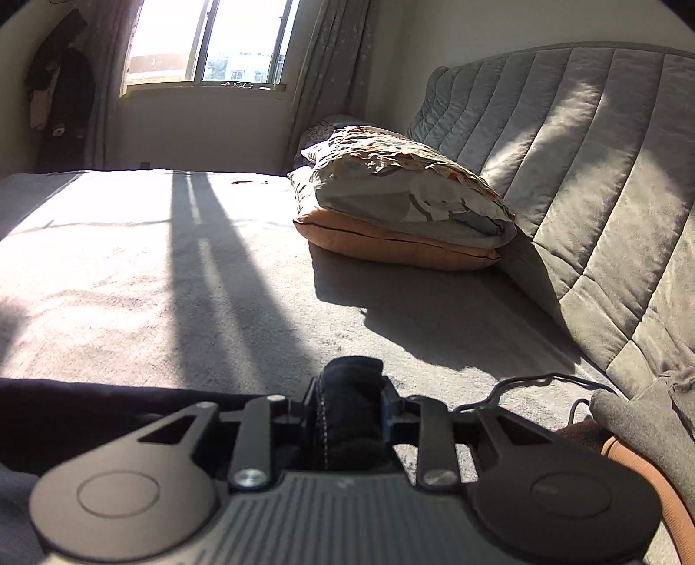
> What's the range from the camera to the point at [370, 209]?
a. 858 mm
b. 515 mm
b.
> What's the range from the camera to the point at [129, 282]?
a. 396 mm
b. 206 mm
a.
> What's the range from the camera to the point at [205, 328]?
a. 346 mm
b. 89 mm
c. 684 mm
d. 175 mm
a.
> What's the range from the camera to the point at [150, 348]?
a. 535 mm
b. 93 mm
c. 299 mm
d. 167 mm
c.
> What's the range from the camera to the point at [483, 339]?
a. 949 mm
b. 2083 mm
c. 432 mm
c.
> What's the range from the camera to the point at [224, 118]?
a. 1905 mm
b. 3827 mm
a.
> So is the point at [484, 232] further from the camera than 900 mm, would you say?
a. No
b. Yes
a.
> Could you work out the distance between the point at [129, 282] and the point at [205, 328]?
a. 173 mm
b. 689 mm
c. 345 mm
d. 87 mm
a.
